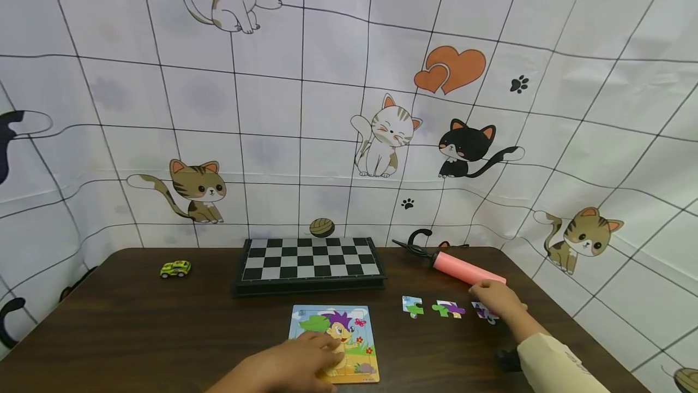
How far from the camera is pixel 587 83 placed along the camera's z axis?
0.50 metres

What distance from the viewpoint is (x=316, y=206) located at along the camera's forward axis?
0.63 metres

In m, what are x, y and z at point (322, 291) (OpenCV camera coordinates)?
(-0.064, 0.218, 0.542)

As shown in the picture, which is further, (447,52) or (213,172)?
(213,172)

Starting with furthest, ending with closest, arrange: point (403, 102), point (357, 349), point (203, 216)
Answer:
point (203, 216)
point (403, 102)
point (357, 349)

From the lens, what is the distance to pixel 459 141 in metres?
0.58

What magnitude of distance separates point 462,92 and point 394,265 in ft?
1.49

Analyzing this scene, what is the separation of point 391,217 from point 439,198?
0.436 ft

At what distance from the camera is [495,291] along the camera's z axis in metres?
0.49

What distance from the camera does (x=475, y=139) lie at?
563 mm

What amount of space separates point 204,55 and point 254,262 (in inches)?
17.42

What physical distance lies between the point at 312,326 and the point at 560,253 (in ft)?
1.88

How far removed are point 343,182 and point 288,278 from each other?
0.842 feet

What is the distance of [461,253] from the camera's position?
0.74 meters

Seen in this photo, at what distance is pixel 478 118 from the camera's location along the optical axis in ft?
1.75

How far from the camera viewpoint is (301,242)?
64.8 centimetres

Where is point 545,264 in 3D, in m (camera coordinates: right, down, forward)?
(0.466, 0.184, 0.636)

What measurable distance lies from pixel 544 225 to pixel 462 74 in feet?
1.45

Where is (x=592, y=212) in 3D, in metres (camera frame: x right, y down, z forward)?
(0.509, 0.039, 0.557)

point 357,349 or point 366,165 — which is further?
point 366,165

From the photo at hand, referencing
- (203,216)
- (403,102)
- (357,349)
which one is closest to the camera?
(357,349)

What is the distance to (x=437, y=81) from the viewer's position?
1.687 ft

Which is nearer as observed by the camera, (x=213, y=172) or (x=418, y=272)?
(x=213, y=172)
